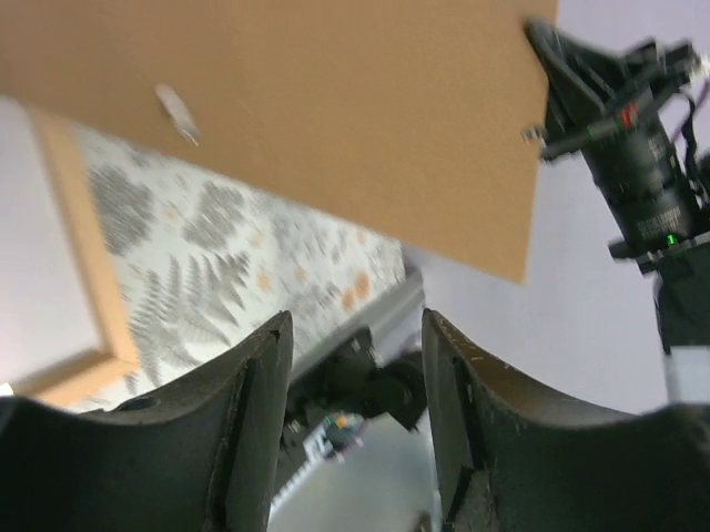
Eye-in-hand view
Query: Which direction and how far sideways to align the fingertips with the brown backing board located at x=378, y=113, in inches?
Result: right 0.4 inches
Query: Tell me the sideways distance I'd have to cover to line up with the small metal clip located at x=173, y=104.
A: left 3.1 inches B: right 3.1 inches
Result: A
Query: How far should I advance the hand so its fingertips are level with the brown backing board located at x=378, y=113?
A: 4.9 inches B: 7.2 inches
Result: A
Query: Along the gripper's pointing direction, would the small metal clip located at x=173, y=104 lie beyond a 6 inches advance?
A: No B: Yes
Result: A
